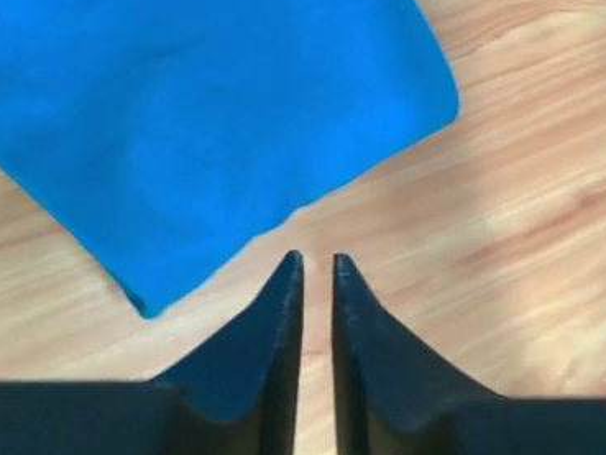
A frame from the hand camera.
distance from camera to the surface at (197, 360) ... 89 mm
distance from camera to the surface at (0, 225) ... 262 mm
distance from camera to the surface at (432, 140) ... 351 mm
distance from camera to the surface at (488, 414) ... 35 mm
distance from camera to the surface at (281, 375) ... 98 mm
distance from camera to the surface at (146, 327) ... 293 mm
